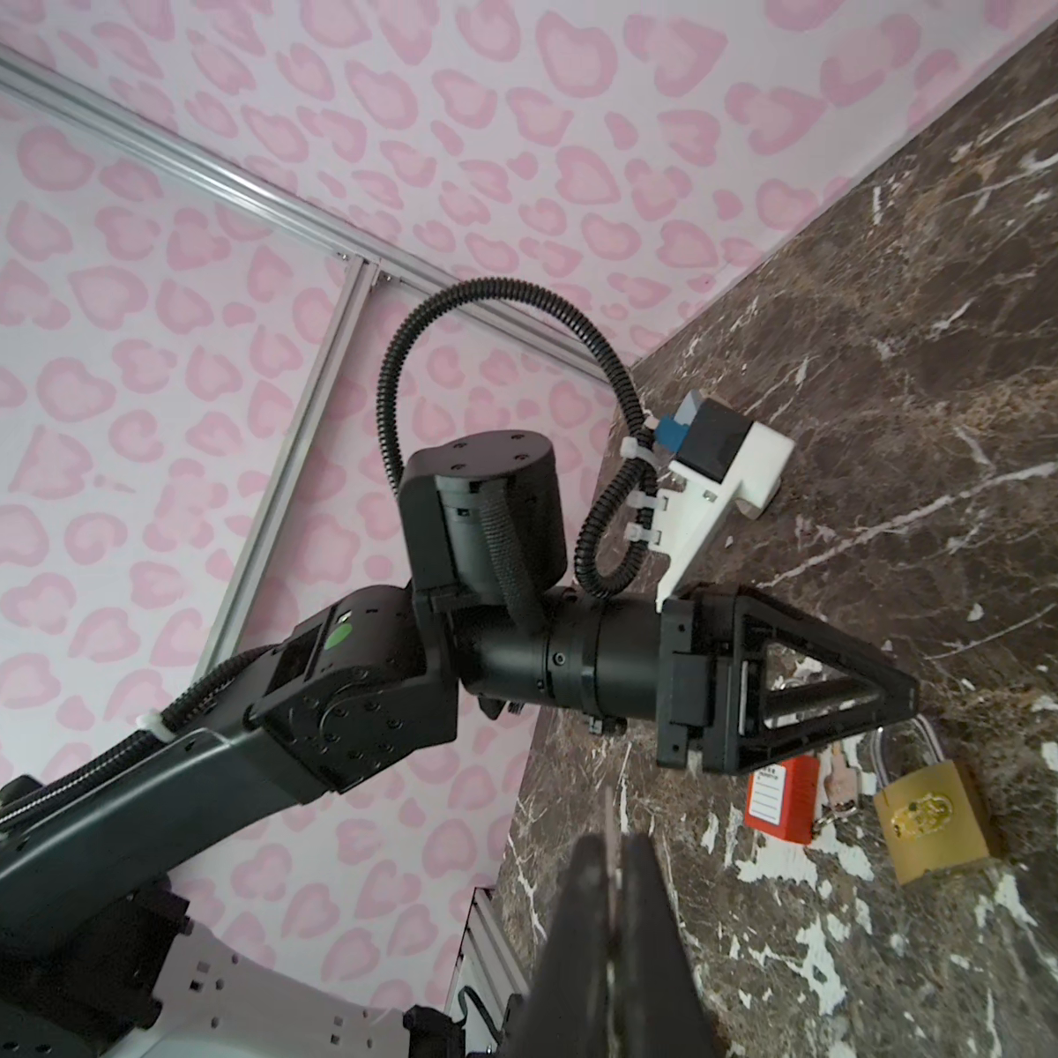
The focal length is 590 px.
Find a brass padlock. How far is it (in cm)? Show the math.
Location: (939, 828)
Opposite edges: (876, 811), (973, 781)
Apparent size = sqrt((973 - 876)^2 + (811 - 781)^2) = 102 px
True size: about 4.6 cm
Distance = focal length * true size / apparent size = 590 * 4.6 / 102 = 26.6 cm
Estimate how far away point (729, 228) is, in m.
0.63
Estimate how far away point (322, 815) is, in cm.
74.8
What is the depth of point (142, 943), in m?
0.35
